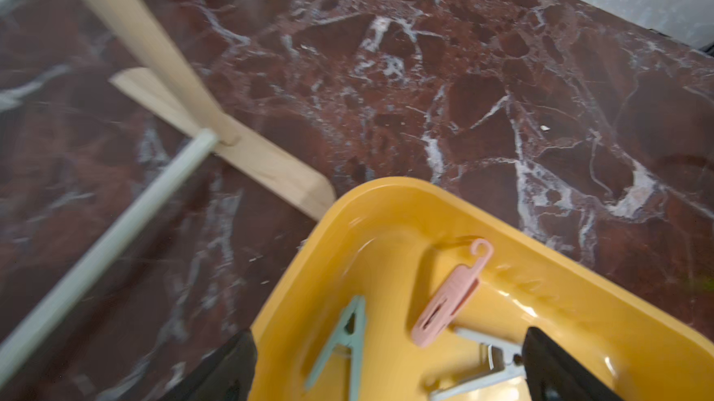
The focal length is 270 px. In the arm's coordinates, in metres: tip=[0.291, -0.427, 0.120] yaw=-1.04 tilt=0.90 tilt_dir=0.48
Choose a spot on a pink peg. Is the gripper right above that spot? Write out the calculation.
Pink peg: at (452, 295)
Going straight down, the gripper lands at: (380, 331)
Offset right in the image ≈ 0.045 m
Offset up in the image ≈ 0.020 m
Image right, in the arm's axes = (cos(yaw), sin(yaw)) = (cos(-1.04), sin(-1.04)) = (0.506, -0.862)
Image up, in the arm's axes = (-sin(yaw), cos(yaw)) = (0.862, 0.506)
Move = offset right × image right + offset up × image up = 0.045 × (0.506, -0.862) + 0.020 × (0.862, 0.506) = (0.040, -0.029) m
Target = tip + move = (0.291, -0.427) + (0.040, -0.029) = (0.331, -0.456) m
Distance to move = √(0.040² + (-0.029)²) = 0.049 m
Lined up (within 0.02 m)? 0.049 ≥ 0.02, so no
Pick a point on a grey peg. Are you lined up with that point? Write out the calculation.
Grey peg: at (482, 384)
Going straight down, the gripper lands at: (380, 331)
Offset right in the image ≈ 0.064 m
Offset up in the image ≈ -0.029 m
Image right, in the arm's axes = (cos(yaw), sin(yaw)) = (cos(-1.04), sin(-1.04)) = (0.506, -0.862)
Image up, in the arm's axes = (-sin(yaw), cos(yaw)) = (0.862, 0.506)
Move = offset right × image right + offset up × image up = 0.064 × (0.506, -0.862) + (-0.029) × (0.862, 0.506) = (0.007, -0.070) m
Target = tip + move = (0.291, -0.427) + (0.007, -0.070) = (0.298, -0.497) m
Distance to move = √(0.007² + (-0.070)²) = 0.070 m
Lined up (within 0.02 m)? 0.070 ≥ 0.02, so no
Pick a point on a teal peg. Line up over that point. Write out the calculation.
Teal peg: at (355, 357)
Going straight down, the gripper lands at: (380, 331)
Offset right in the image ≈ -0.016 m
Offset up in the image ≈ -0.015 m
Image right, in the arm's axes = (cos(yaw), sin(yaw)) = (cos(-1.04), sin(-1.04)) = (0.506, -0.862)
Image up, in the arm's axes = (-sin(yaw), cos(yaw)) = (0.862, 0.506)
Move = offset right × image right + offset up × image up = -0.016 × (0.506, -0.862) + (-0.015) × (0.862, 0.506) = (-0.021, 0.006) m
Target = tip + move = (0.291, -0.427) + (-0.021, 0.006) = (0.270, -0.421) m
Distance to move = √((-0.021)² + 0.006²) = 0.022 m
Lined up to begin with (within 0.02 m)? 0.022 ≥ 0.02, so no
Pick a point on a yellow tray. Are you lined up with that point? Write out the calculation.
Yellow tray: at (634, 367)
Going straight down, the gripper lands at: (380, 331)
Offset right in the image ≈ 0.166 m
Offset up in the image ≈ -0.021 m
Image right, in the arm's axes = (cos(yaw), sin(yaw)) = (cos(-1.04), sin(-1.04)) = (0.506, -0.862)
Image up, in the arm's axes = (-sin(yaw), cos(yaw)) = (0.862, 0.506)
Move = offset right × image right + offset up × image up = 0.166 × (0.506, -0.862) + (-0.021) × (0.862, 0.506) = (0.066, -0.154) m
Target = tip + move = (0.291, -0.427) + (0.066, -0.154) = (0.357, -0.581) m
Distance to move = √(0.066² + (-0.154)²) = 0.168 m
Lined up (within 0.02 m)? 0.168 ≥ 0.02, so no
